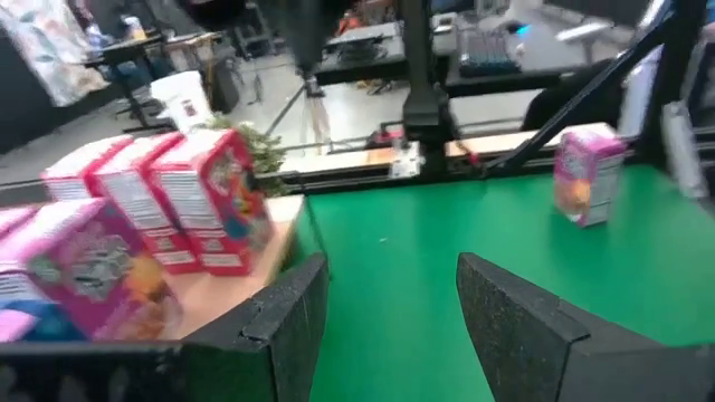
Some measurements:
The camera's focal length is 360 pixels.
| the surface at x=512, y=123 compared to the surface at x=19, y=228, nearer | the surface at x=19, y=228 |
| measured depth of the surface at x=321, y=381 | 393 millimetres |
| the surface at x=421, y=235 depth value | 564 millimetres |
| depth at the surface at x=304, y=365 | 79 millimetres |
